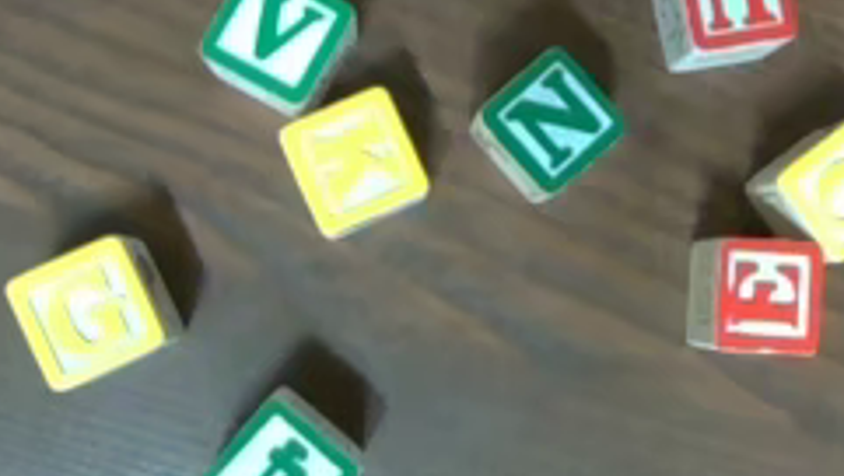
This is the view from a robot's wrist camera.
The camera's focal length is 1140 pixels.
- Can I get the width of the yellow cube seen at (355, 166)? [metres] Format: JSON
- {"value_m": 0.030}
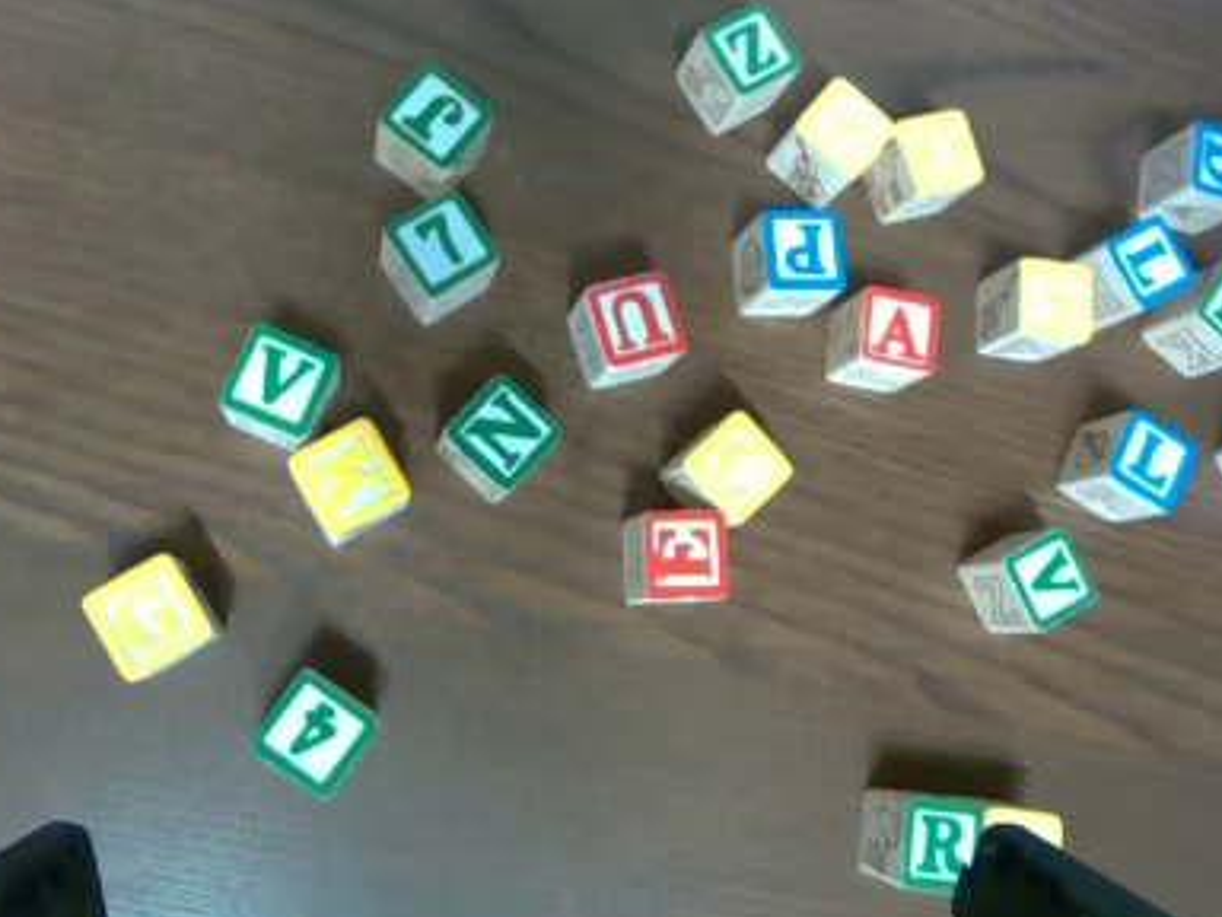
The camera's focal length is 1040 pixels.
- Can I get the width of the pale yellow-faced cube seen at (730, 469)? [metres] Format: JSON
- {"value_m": 0.034}
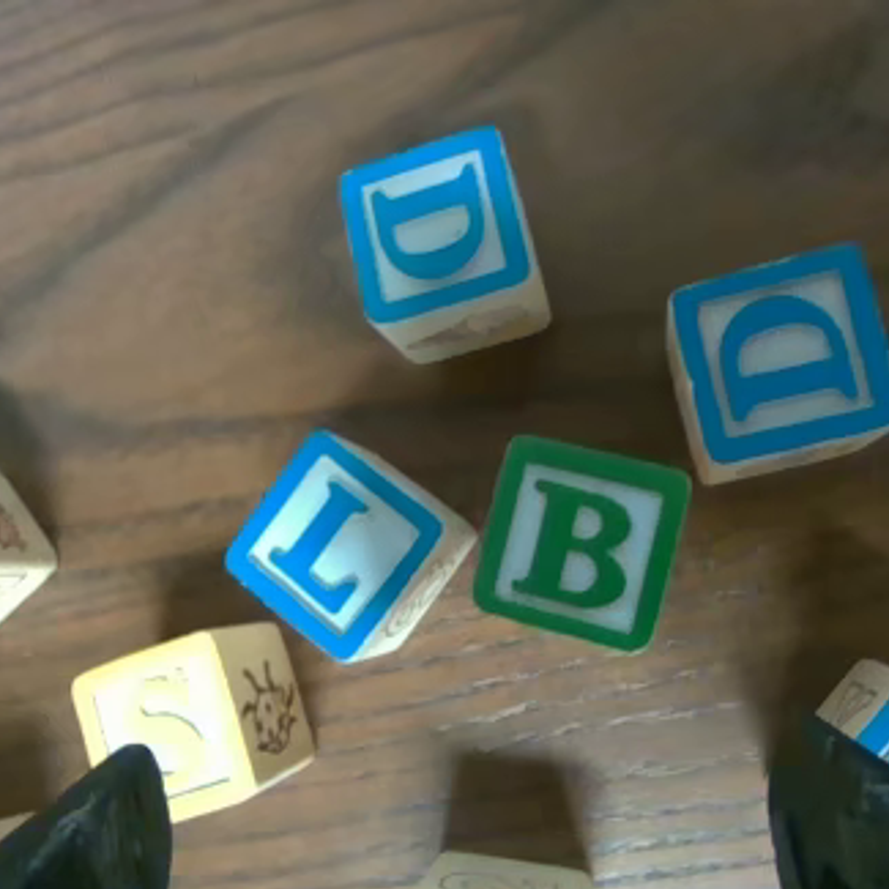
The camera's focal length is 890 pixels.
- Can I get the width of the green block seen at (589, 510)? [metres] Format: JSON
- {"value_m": 0.030}
